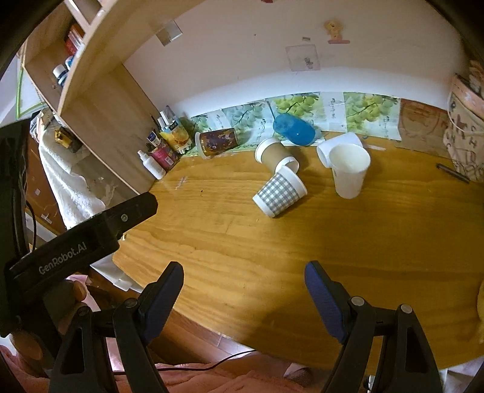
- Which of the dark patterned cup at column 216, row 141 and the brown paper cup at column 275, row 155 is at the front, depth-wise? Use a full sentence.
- Between the dark patterned cup at column 216, row 141 and the brown paper cup at column 275, row 155, the one more in the foreground is the brown paper cup.
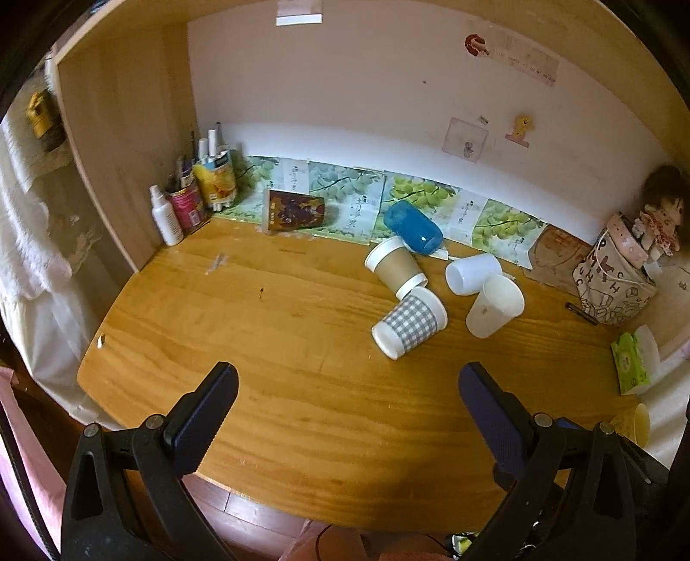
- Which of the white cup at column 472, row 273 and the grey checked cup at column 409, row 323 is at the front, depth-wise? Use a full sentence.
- Between the white cup at column 472, row 273 and the grey checked cup at column 409, row 323, the one more in the foreground is the grey checked cup.
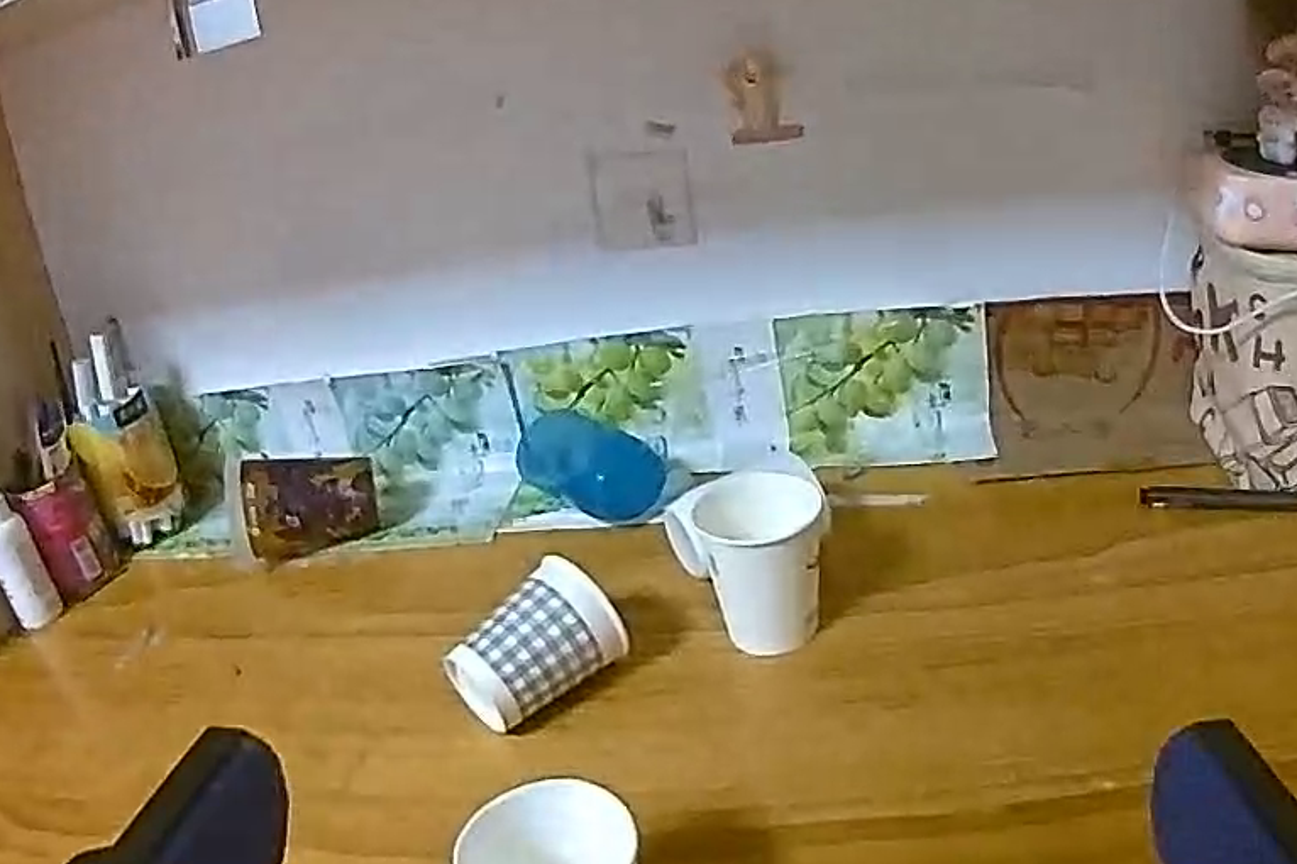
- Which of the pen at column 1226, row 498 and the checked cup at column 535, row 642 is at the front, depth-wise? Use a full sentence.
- Between the pen at column 1226, row 498 and the checked cup at column 535, row 642, the one more in the foreground is the checked cup.
